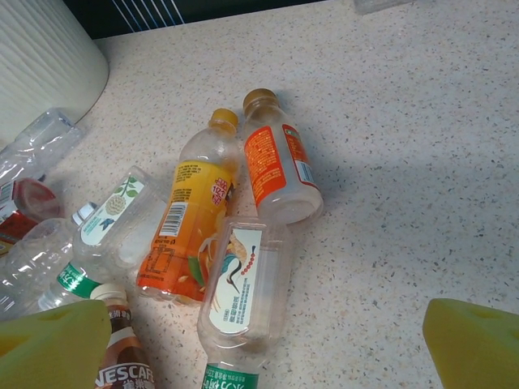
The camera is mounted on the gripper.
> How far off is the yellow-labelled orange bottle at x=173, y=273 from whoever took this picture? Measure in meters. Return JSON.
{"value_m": 0.252}
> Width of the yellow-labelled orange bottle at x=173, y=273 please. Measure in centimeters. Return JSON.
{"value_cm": 5.2}
